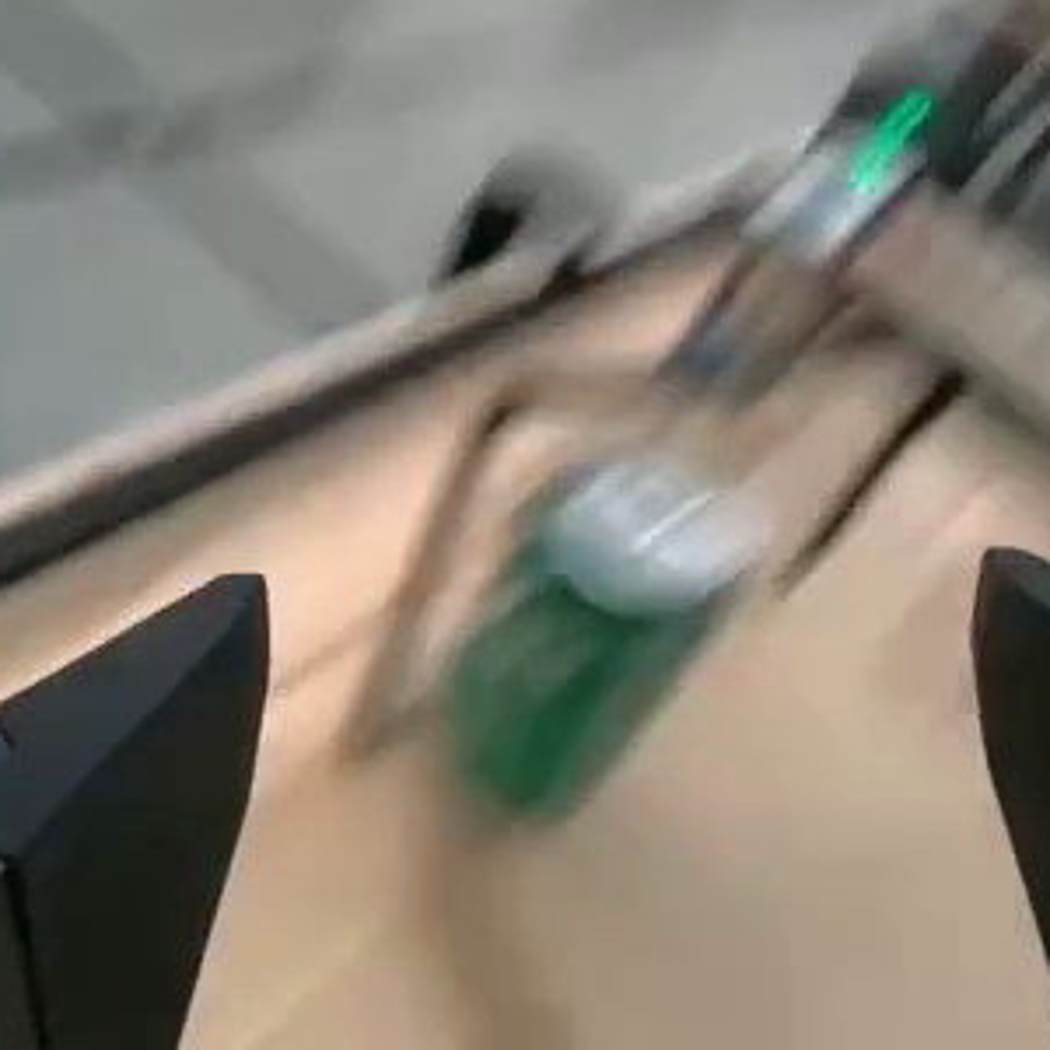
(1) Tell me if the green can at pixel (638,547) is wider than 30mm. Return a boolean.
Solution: true
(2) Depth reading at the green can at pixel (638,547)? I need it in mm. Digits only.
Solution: 291
